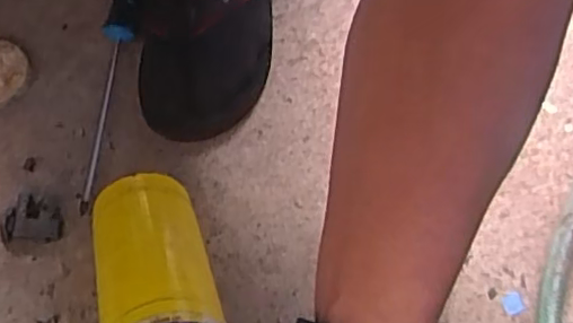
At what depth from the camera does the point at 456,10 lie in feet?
0.94

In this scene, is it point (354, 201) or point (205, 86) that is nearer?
point (354, 201)

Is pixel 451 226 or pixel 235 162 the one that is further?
pixel 235 162

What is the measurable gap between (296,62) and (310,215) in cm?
13.1

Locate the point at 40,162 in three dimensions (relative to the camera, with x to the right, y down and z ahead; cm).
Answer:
(-19.8, 0.0, 51.7)

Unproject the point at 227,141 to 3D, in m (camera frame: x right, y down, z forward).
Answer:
(-0.049, -0.016, 0.536)

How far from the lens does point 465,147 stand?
28.9 centimetres

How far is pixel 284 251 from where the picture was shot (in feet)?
1.68

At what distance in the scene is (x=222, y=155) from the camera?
533 millimetres

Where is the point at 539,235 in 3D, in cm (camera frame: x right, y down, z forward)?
(19.2, 5.5, 52.2)

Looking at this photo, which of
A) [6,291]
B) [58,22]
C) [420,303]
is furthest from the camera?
[58,22]

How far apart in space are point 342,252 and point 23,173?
1.032ft

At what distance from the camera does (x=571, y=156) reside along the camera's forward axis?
20.98 inches

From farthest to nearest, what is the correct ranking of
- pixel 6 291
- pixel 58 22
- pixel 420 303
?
pixel 58 22
pixel 6 291
pixel 420 303

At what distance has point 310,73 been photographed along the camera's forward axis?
0.56m

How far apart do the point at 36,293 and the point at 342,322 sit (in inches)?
11.55

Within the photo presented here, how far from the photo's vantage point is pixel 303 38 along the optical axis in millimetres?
562

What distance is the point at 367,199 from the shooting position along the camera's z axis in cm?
30.0

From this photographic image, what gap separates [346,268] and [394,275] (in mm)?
24

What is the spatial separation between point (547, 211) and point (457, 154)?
27.5 centimetres

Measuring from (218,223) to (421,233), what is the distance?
0.828 feet

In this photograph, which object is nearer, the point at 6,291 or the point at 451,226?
the point at 451,226

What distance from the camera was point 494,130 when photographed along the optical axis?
0.986ft
